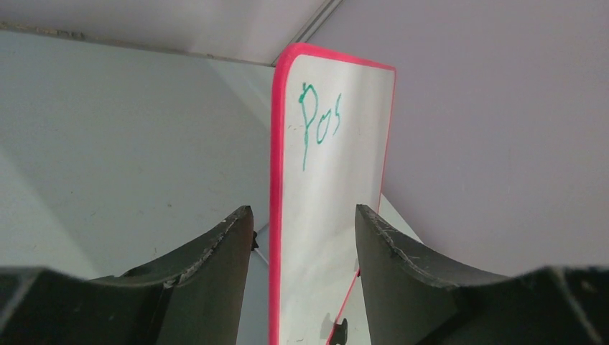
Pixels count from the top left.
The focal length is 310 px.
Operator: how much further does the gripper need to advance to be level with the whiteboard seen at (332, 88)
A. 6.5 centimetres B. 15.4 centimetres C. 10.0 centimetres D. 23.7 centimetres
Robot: C. 10.0 centimetres
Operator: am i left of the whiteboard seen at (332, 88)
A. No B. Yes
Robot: B. Yes
